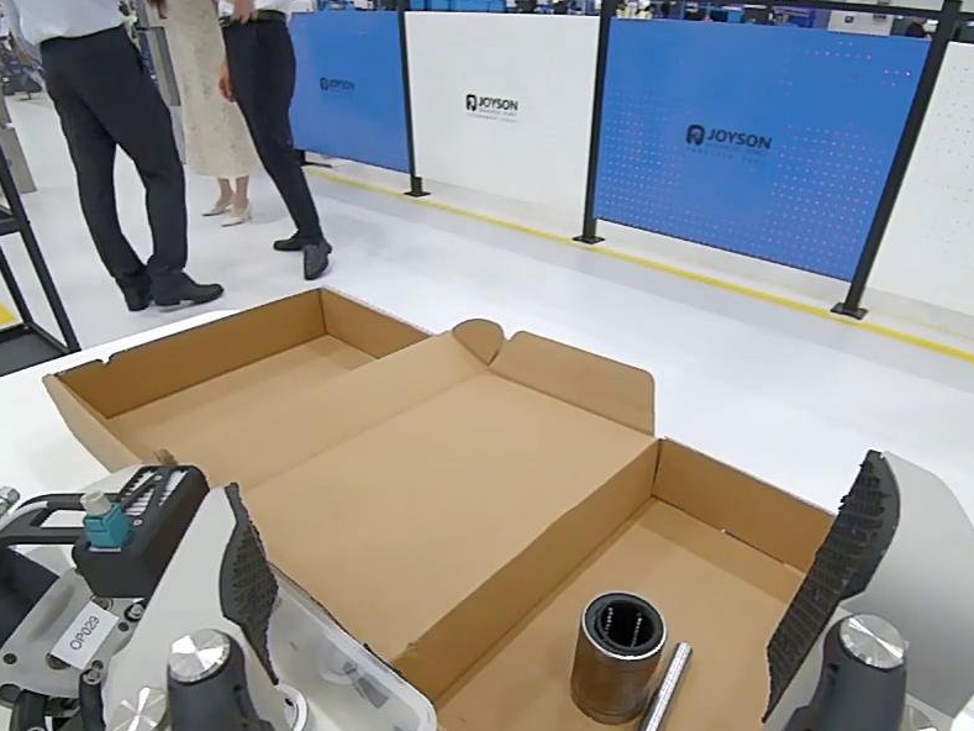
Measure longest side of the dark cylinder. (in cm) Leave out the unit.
8.2
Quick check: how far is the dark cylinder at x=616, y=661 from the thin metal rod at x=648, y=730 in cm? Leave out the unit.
6.1
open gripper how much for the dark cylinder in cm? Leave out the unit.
5.0
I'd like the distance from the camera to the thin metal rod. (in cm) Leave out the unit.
36.3
